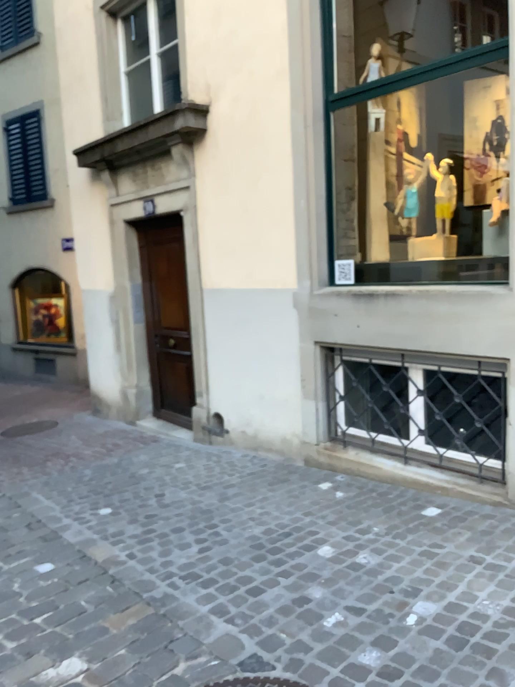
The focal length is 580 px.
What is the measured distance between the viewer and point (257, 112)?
4625mm

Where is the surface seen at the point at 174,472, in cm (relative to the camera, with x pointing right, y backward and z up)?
(-67, -472, -111)

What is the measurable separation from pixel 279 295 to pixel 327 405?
97cm

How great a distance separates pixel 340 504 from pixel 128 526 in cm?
135

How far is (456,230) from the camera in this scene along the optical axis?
3.94 m

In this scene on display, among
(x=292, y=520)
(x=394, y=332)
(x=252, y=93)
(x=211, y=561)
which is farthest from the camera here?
(x=252, y=93)

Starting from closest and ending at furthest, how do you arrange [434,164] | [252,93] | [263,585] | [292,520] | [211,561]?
[263,585]
[211,561]
[292,520]
[434,164]
[252,93]

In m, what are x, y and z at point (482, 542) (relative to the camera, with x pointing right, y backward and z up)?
(1.15, -2.94, -1.05)

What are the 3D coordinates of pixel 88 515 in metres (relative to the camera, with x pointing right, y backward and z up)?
(-1.13, -3.89, -1.21)

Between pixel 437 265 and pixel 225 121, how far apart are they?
2.27m

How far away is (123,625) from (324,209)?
306cm

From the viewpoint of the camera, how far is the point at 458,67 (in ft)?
11.5

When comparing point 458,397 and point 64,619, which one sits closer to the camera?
point 64,619

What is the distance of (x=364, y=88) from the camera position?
4.00 m

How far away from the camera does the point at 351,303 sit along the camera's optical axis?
4.12 meters

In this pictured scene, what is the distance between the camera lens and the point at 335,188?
188 inches

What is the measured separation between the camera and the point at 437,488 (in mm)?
3719

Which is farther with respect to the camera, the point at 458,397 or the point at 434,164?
the point at 434,164

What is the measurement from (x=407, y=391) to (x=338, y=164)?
206 centimetres

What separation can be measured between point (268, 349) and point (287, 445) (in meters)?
0.82

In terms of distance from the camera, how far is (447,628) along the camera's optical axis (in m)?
2.30

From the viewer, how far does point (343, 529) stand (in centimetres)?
329

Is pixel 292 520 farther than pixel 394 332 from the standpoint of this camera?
No
